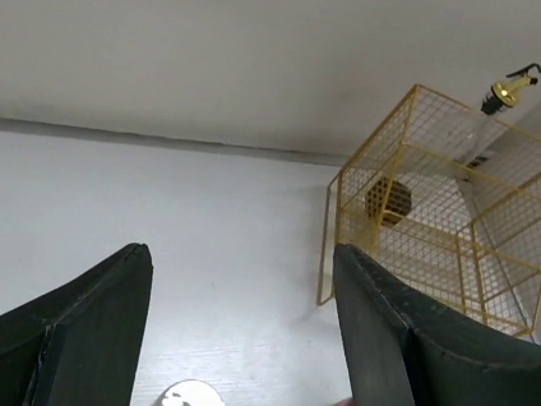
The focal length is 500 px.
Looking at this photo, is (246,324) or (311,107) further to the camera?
(311,107)

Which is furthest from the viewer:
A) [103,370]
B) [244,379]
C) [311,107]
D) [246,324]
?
[311,107]

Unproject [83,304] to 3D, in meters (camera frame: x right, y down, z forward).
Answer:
(-0.036, 0.019, 0.094)

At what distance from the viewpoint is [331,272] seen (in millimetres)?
719

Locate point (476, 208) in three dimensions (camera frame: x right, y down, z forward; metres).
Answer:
(0.382, 0.011, 0.930)

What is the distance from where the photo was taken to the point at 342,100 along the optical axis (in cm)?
74.6

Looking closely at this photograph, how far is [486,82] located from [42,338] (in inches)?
32.25

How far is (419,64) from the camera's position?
0.71 meters

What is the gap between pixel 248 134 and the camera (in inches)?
30.52

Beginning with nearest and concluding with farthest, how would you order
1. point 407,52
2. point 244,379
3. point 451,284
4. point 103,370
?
point 103,370, point 244,379, point 407,52, point 451,284

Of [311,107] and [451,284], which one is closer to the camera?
[311,107]

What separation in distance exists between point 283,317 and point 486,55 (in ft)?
1.55

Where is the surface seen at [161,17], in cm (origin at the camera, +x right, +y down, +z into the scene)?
(-12.4, -21.1, 56.3)

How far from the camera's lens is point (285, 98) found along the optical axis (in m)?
0.72

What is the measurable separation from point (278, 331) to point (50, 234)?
0.997ft

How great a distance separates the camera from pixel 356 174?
82.5 centimetres

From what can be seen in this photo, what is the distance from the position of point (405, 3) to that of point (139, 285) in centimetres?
58.3

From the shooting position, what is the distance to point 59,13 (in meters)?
0.53

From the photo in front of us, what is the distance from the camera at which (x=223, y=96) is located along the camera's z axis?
0.69 m

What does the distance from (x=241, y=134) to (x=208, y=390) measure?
44.1 cm

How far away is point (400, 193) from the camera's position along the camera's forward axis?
73.2cm

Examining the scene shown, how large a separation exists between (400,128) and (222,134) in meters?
0.27

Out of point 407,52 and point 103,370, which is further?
point 407,52
